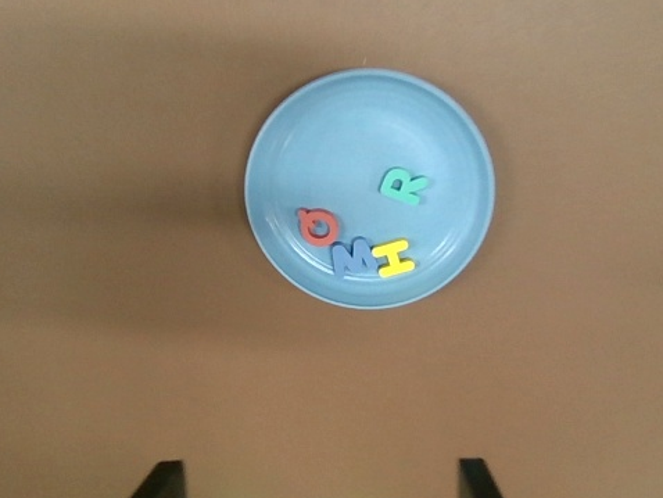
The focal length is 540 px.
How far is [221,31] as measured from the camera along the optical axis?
414 mm

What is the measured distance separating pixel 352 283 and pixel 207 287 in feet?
0.447

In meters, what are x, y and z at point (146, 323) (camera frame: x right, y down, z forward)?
(-0.178, 0.073, 0.522)

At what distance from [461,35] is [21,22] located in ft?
1.089

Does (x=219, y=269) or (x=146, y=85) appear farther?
(x=219, y=269)

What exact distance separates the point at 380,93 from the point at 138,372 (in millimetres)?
361

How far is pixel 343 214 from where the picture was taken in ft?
1.502

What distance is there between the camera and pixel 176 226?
1.572 ft

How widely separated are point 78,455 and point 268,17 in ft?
1.648

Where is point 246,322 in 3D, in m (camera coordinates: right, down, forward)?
(-0.081, 0.070, 0.511)

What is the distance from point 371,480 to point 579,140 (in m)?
0.404

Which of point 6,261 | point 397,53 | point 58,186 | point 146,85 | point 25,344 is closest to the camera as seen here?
point 397,53

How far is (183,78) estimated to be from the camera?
430mm

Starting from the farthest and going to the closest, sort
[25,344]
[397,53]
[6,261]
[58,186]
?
1. [25,344]
2. [6,261]
3. [58,186]
4. [397,53]

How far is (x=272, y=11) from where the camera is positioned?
1.330ft

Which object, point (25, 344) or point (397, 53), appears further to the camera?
point (25, 344)

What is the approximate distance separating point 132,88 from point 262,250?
0.166 meters

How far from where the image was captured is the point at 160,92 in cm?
43.6

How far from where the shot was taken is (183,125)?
0.444 m

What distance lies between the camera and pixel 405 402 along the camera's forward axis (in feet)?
1.742

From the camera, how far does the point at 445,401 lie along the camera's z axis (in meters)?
0.526

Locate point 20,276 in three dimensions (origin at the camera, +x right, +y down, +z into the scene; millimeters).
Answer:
(-291, 26, 513)

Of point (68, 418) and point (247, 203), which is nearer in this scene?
point (247, 203)
